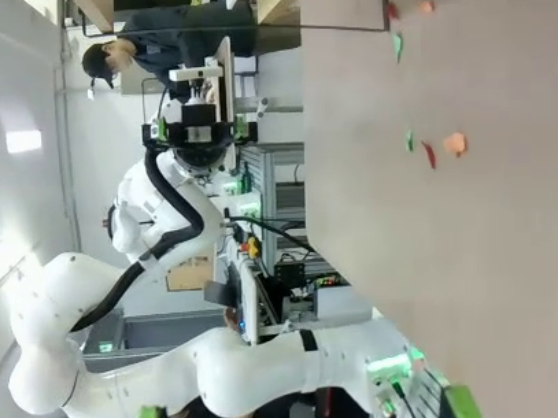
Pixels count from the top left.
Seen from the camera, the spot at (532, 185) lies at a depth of 0.35 meters.
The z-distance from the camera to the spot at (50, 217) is 4.78 meters.
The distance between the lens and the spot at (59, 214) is 5.14 meters.
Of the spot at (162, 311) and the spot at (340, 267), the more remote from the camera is the spot at (162, 311).
